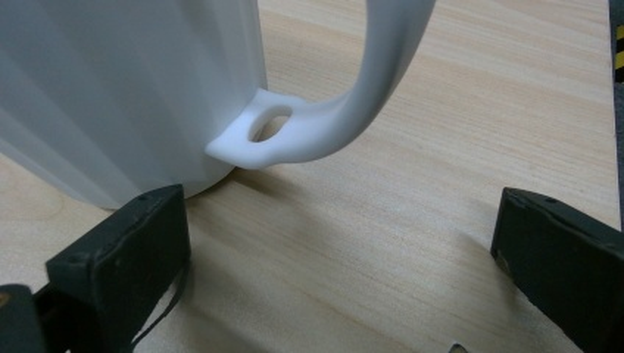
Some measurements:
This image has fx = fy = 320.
<question>Give the depth of the spot at pixel (415, 119) relative to the camera.</question>
<answer>Roughly 0.126 m.</answer>
<question>distance camera the spot at pixel (156, 128)</question>
<answer>Roughly 0.073 m.</answer>
<question>Estimate depth: the spot at pixel (445, 136).</question>
<answer>Roughly 0.122 m.</answer>
<question>Depth order question: does the spot at pixel (209, 250) come after the spot at pixel (587, 321) going away from the camera?</question>
<answer>Yes.</answer>
<question>How long would a straight line from the spot at pixel (445, 136) to the spot at pixel (415, 119) be?</question>
<answer>Roughly 0.013 m.</answer>
